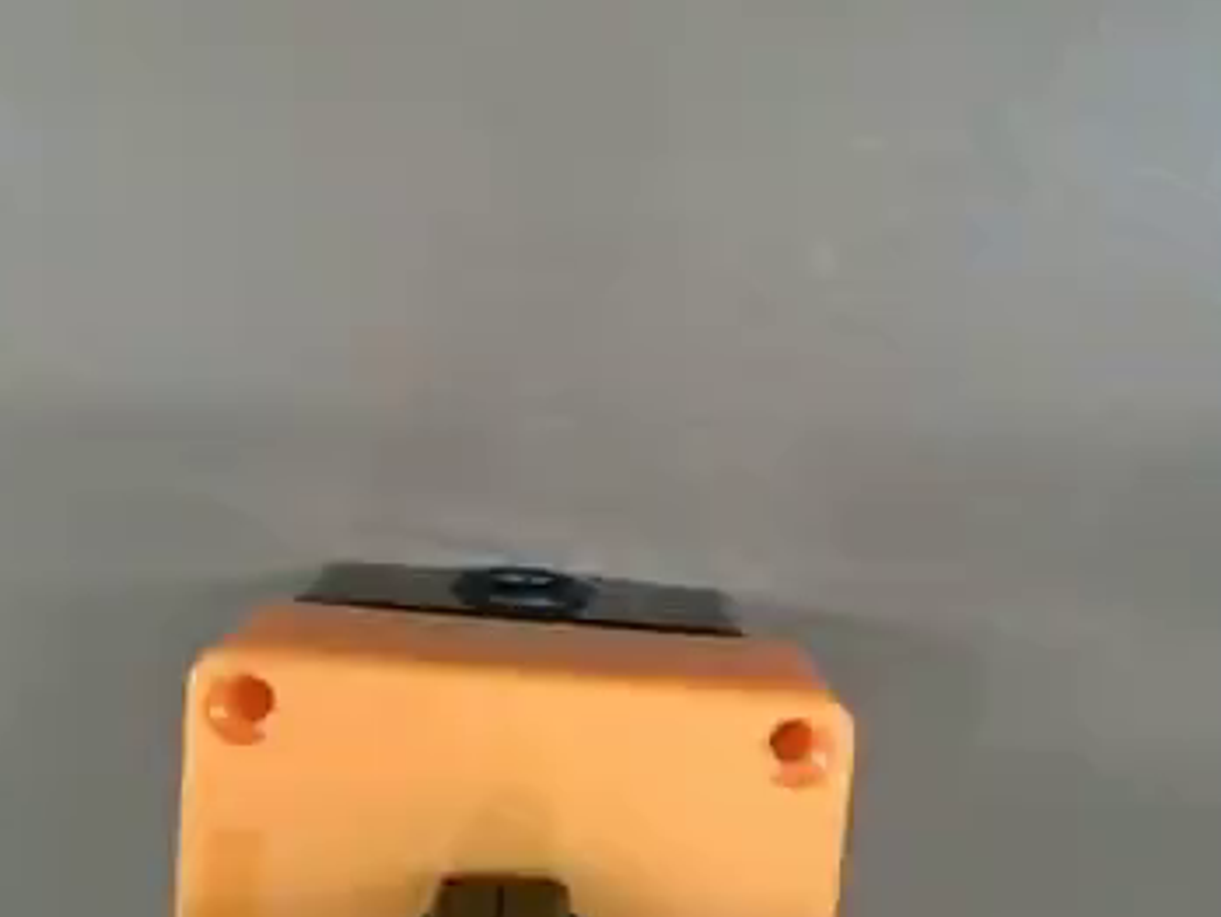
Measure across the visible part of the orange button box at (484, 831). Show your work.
Real span: about 7.9 cm
Endpoints: (180, 831), (844, 831)
Span in the image = 844 - 180 = 664 px
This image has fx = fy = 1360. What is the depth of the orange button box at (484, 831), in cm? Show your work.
Depth = focal length * real span / span in the image = 1360 * 7.9 / 664 = 16.2 cm
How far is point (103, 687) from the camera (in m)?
0.231
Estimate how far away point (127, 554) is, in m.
0.228
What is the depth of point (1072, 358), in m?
0.224
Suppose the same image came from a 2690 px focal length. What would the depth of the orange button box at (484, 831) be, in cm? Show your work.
Depth = focal length * real span / span in the image = 2690 * 7.9 / 664 = 32.0 cm
